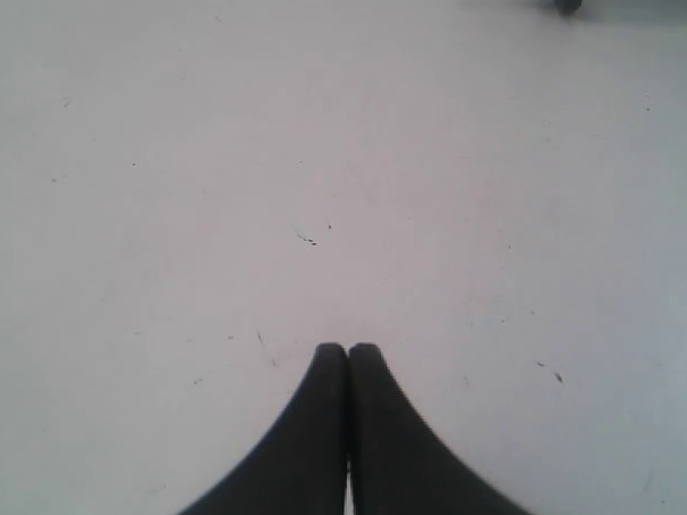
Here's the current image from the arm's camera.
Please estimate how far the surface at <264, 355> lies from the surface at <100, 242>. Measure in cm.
About 13.4 centimetres.

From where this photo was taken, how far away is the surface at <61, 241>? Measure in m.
About 0.333 metres.

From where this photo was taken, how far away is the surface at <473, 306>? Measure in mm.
About 282 millimetres.

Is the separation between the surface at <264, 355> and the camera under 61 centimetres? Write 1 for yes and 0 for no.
1

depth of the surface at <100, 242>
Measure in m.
About 0.330 metres.

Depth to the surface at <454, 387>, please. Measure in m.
About 0.252 metres.

